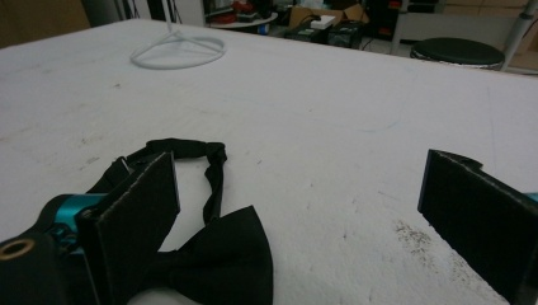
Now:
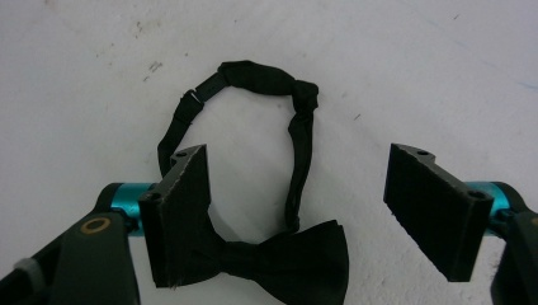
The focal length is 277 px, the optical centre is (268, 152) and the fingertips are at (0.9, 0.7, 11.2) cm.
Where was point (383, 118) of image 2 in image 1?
[279, 160]
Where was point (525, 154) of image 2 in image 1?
[382, 161]
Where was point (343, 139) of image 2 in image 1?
[251, 175]
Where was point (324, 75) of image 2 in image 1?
[230, 145]
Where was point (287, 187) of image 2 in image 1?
[204, 204]
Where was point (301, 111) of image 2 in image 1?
[214, 161]
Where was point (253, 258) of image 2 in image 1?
[171, 259]
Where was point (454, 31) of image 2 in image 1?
[312, 115]
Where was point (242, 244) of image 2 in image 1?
[163, 252]
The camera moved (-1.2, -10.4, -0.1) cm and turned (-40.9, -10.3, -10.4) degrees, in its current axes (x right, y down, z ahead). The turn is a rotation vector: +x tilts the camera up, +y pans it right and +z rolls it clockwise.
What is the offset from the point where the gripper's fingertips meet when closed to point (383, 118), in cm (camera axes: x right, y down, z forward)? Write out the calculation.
Match in image 1: (279, 160)
Lens distortion: small
Corrected for the turn = (279, 160) rotated by (40.9, 10.3, 10.4) degrees = (363, -68)
Disparity in y = -68 − 118 = -186 px
Pixels from centre = -68 − 152 = -220 px
Depth = (focal length × move down − pixels from centre × move ahead) ÷ disparity = (277 × (-10.4) − (-220) × (-0.1)) ÷ (-186) = (-2880.8 − 22) ÷ (-186) = -2902.8 ÷ (-186) = 15.6 cm
Right of the camera = (x − centre x) × depth ÷ focal length = (383 − 268) × 15.6 ÷ 277 = 6.5 cm
Down from the camera = (y − centre y) × depth ÷ focal length = (118 − 152) × 15.6 ÷ 277 = -1.9 cm
From the fingertips = (right, down, depth) − fingertips = (6.5, -1.9, 15.6) − (0.9, 0.7, 11.2) = (5.6, -2.6, 4.4) cm
Between the fingers? no
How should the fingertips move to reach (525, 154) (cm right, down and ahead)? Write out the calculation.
Match in image 1: (382, 161)
Lens distortion: small
Corrected for the turn = (382, 161) rotated by (40.9, 10.3, 10.4) degrees = (506, -46)
Disparity in y = -46 − 154 = -200 px
Pixels from centre = -46 − 152 = -198 px
Depth = (focal length × move down − pixels from centre × move ahead) ÷ disparity = (277 × (-10.4) − (-198) × (-0.1)) ÷ (-200) = (-2880.8 − 19.8) ÷ (-200) = -2900.6 ÷ (-200) = 14.5 cm
Right of the camera = (x − centre x) × depth ÷ focal length = (525 − 268) × 14.5 ÷ 277 = 13.5 cm
Down from the camera = (y − centre y) × depth ÷ focal length = (154 − 152) × 14.5 ÷ 277 = 0.1 cm
From the fingertips = (right, down, depth) − fingertips = (13.5, 0.1, 14.5) − (0.9, 0.7, 11.2) = (12.6, -0.6, 3.3) cm
Between the fingers? no
